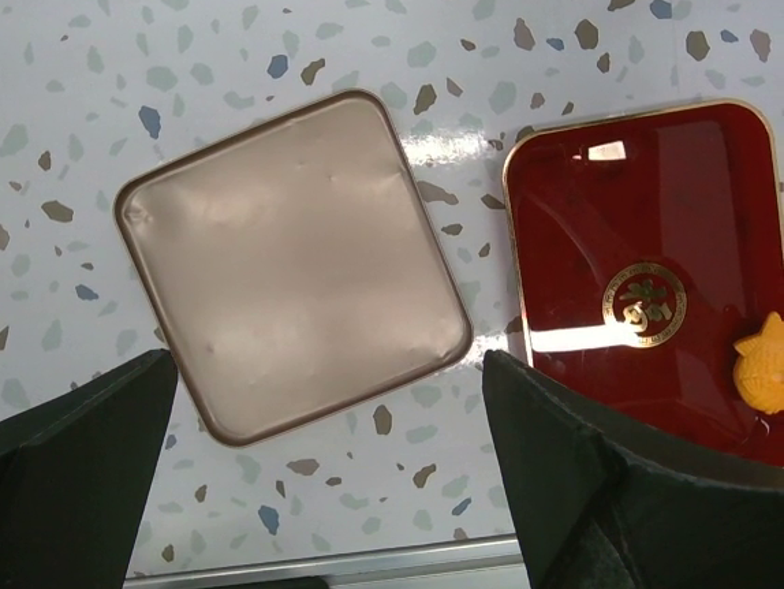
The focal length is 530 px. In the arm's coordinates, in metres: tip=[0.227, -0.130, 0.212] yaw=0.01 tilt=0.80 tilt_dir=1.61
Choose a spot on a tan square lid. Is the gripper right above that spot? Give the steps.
Tan square lid: pixel (284, 249)
Spot straight below the gripper: (345, 298)
Offset right in the image ≈ -0.039 m
Offset up in the image ≈ 0.031 m
Image right, in the arm's axes = (cos(yaw), sin(yaw)) = (cos(0.01), sin(0.01)) = (1.000, 0.010)
Image up, in the arm's axes = (-sin(yaw), cos(yaw)) = (-0.010, 1.000)
Move = offset right × image right + offset up × image up = -0.039 × (1.000, 0.010) + 0.031 × (-0.010, 1.000) = (-0.039, 0.031) m
Goal = tip + move = (0.227, -0.130) + (-0.039, 0.031) = (0.188, -0.099) m
Length of the move = √((-0.039)² + 0.031²) = 0.050 m
Lined up (within 0.02 m)? 0.050 ≥ 0.02, so no
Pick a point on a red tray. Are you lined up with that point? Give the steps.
Red tray: pixel (645, 220)
Spot straight below the gripper: (345, 298)
Offset right in the image ≈ 0.193 m
Offset up in the image ≈ 0.052 m
Image right, in the arm's axes = (cos(yaw), sin(yaw)) = (cos(0.01), sin(0.01)) = (1.000, 0.010)
Image up, in the arm's axes = (-sin(yaw), cos(yaw)) = (-0.010, 1.000)
Move = offset right × image right + offset up × image up = 0.193 × (1.000, 0.010) + 0.052 × (-0.010, 1.000) = (0.192, 0.054) m
Goal = tip + move = (0.227, -0.130) + (0.192, 0.054) = (0.419, -0.076) m
Length of the move = √(0.192² + 0.054²) = 0.199 m
Lined up (within 0.02 m)? 0.199 ≥ 0.02, so no
